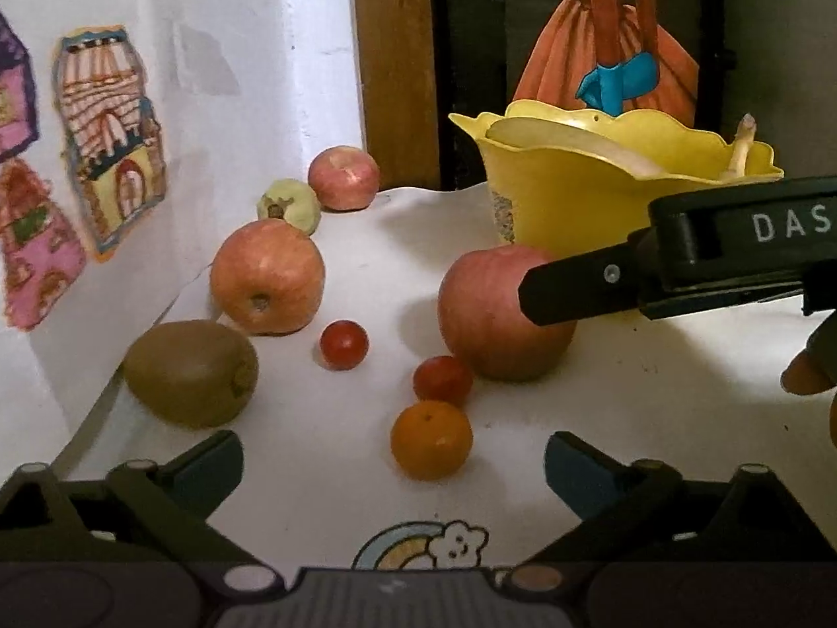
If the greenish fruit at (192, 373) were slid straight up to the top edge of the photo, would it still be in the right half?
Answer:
no
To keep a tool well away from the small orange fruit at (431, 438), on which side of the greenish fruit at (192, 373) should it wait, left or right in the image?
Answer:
left
